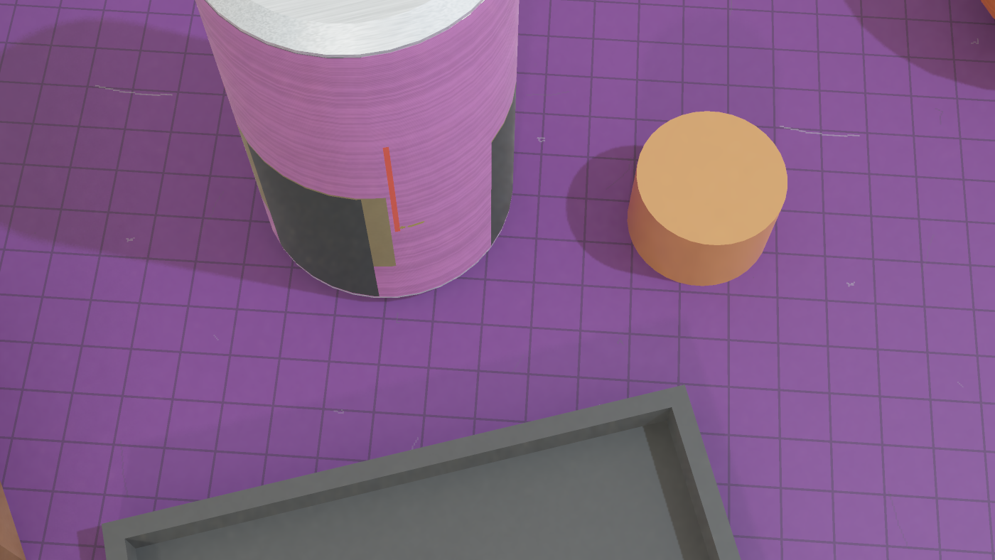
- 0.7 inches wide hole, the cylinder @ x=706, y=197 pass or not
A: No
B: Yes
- A: No
